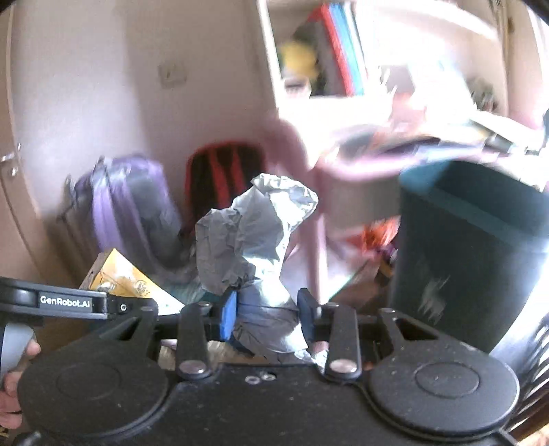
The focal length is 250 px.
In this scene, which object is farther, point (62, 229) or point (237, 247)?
point (62, 229)

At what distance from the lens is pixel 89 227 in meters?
0.654

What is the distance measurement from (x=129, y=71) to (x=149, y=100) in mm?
145

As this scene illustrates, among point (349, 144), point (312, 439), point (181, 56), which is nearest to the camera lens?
point (312, 439)

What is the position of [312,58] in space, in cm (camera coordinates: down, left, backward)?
(-49.1, -12.0, -58.2)

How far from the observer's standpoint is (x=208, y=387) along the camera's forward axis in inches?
1.96

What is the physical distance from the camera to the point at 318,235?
0.436 metres

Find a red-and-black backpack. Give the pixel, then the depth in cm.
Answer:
(220, 172), 78.3 cm

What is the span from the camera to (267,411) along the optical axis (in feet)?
0.143

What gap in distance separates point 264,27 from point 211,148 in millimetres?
415

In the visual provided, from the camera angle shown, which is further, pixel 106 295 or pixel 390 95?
pixel 390 95

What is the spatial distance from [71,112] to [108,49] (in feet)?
0.877

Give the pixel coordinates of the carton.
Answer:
[127,278]

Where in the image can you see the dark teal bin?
(474, 250)

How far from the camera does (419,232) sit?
25.0 cm

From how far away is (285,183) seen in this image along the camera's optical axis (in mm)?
142

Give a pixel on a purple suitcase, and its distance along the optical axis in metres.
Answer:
(130, 213), 0.618 metres

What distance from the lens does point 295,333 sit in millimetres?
124

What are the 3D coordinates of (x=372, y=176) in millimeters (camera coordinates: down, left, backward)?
(-79, -141, -322)

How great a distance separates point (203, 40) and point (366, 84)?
538mm

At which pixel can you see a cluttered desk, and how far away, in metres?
(429, 137), 0.345 metres

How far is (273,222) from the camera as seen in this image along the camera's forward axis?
5.19 inches
